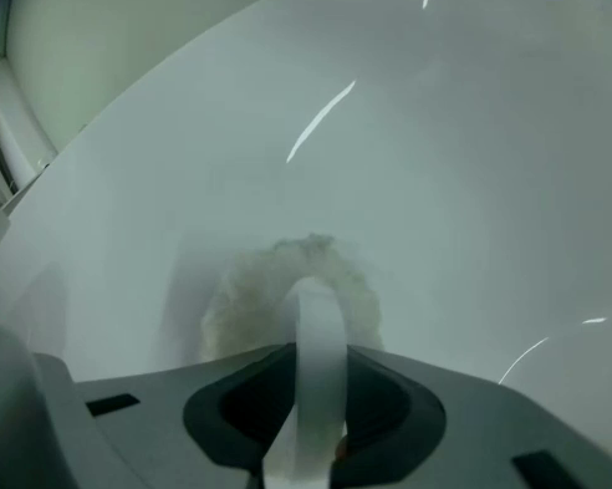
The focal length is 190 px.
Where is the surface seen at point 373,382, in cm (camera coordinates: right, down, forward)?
(2.9, 6.0, 6.7)

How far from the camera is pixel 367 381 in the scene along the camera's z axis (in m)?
0.072

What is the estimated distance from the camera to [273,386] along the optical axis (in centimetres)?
7.6

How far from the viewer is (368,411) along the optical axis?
66mm

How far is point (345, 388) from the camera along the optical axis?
90mm

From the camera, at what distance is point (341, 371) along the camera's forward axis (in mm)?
93

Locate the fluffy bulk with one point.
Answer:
[286,286]

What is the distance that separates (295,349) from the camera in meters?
0.097

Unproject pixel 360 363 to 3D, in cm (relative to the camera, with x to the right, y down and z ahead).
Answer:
(2.6, 5.9, 8.0)

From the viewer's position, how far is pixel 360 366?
8.0 cm

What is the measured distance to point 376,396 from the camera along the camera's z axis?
2.51 inches
